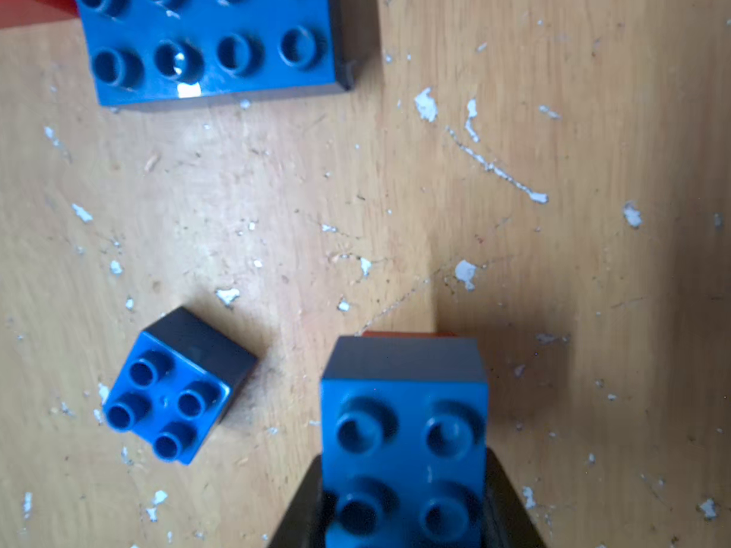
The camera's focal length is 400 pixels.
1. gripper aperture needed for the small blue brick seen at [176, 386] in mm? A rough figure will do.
31 mm.
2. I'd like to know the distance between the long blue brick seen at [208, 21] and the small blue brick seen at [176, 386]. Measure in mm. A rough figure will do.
96 mm.
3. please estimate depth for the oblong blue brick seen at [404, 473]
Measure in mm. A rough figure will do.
77 mm.
